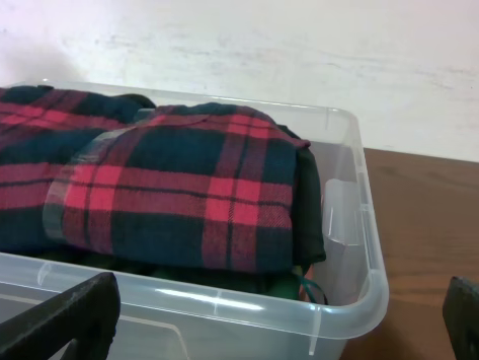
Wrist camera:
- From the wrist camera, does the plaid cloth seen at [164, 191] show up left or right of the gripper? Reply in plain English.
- The plaid cloth seen at [164, 191] lies to the gripper's left.
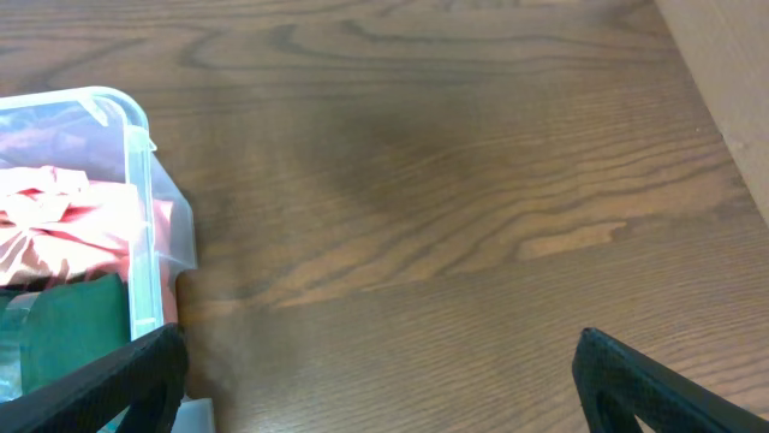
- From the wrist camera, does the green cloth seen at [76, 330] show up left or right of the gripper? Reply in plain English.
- The green cloth seen at [76, 330] lies to the gripper's left.
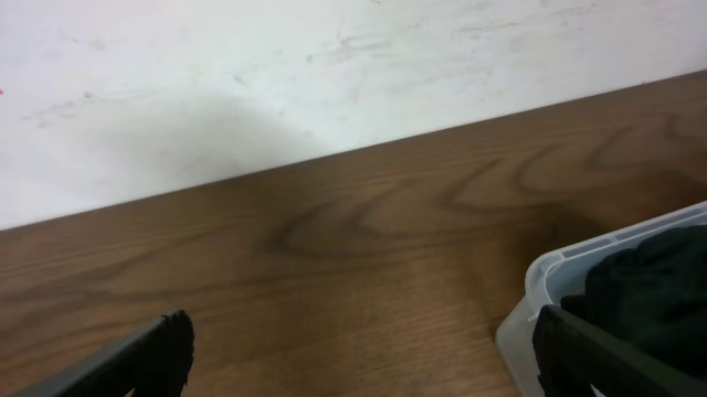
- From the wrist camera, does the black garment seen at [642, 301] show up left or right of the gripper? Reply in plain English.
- The black garment seen at [642, 301] lies to the gripper's right.
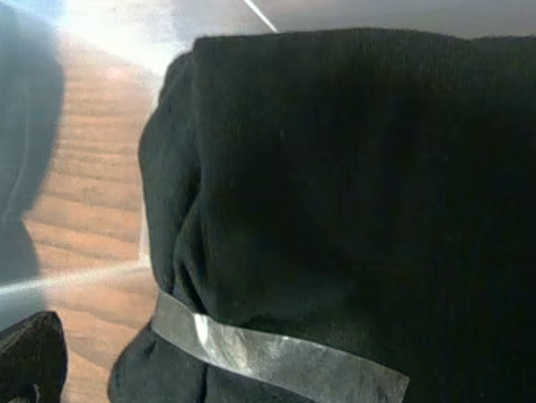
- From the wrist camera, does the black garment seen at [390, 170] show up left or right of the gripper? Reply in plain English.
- The black garment seen at [390, 170] lies to the gripper's right.
